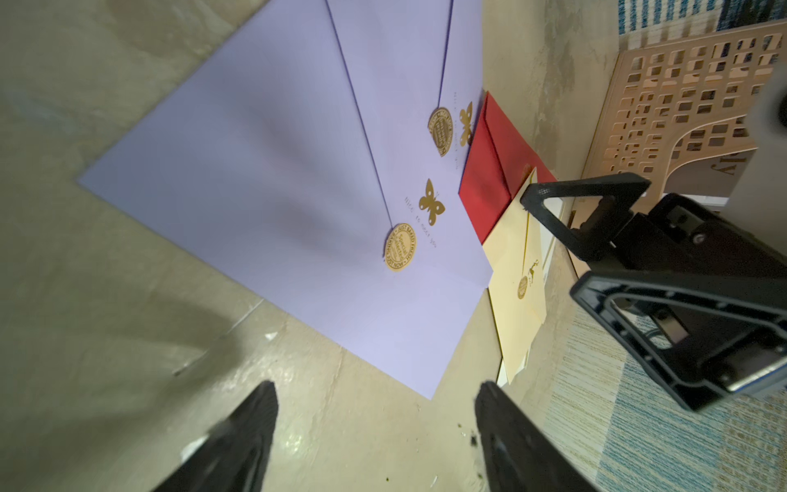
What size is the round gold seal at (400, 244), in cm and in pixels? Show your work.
Physical size ≈ 2.5 cm
Edge pixels: (393, 270), (406, 223)
Size in the image = sqrt((406 - 393)^2 + (270 - 223)^2) = 49 px
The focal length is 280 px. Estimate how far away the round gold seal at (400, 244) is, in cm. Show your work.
Depth = focal length * physical size / size in the image = 280 * 2.5 / 49 = 14.3 cm
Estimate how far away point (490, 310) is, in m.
0.262
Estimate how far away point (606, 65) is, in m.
0.409
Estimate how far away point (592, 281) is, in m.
0.143
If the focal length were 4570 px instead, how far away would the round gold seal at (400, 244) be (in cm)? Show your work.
Depth = focal length * physical size / size in the image = 4570 * 2.5 / 49 = 233.2 cm
